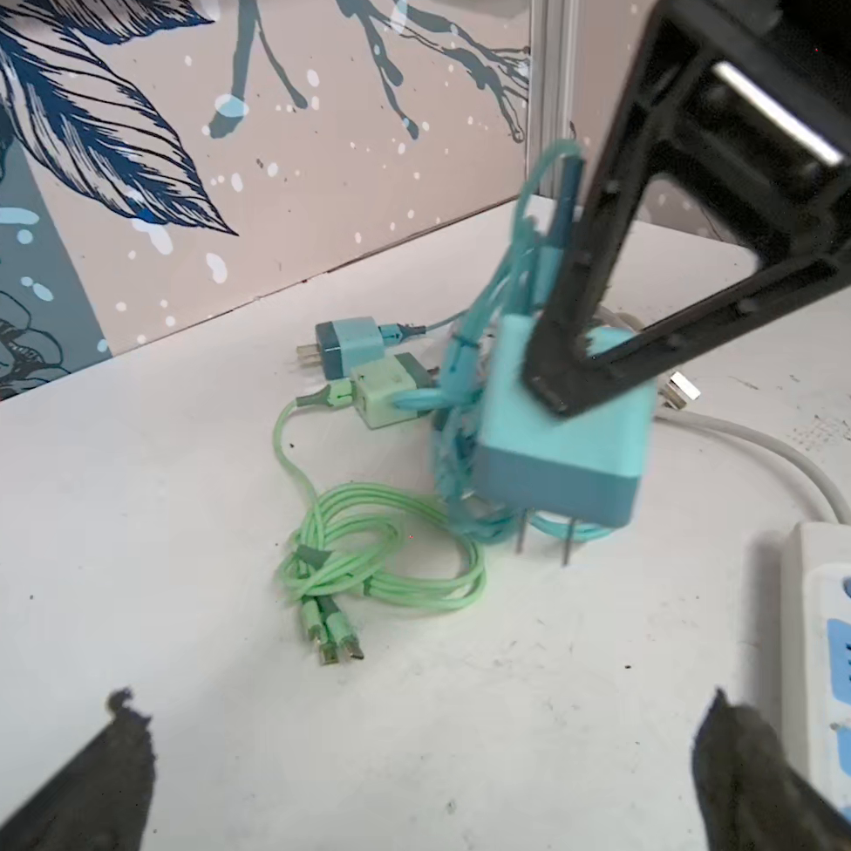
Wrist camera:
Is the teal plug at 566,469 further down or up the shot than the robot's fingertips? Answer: up
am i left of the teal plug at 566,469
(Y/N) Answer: Y
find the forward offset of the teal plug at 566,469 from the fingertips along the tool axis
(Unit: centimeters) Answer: 6.2 centimeters
